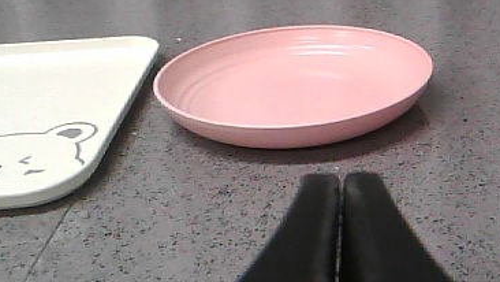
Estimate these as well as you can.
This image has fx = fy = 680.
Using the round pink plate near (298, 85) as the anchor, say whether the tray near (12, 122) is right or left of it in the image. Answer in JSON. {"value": "left"}
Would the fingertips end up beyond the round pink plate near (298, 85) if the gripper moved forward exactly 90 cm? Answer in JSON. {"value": true}
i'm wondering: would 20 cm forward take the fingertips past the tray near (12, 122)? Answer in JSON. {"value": false}
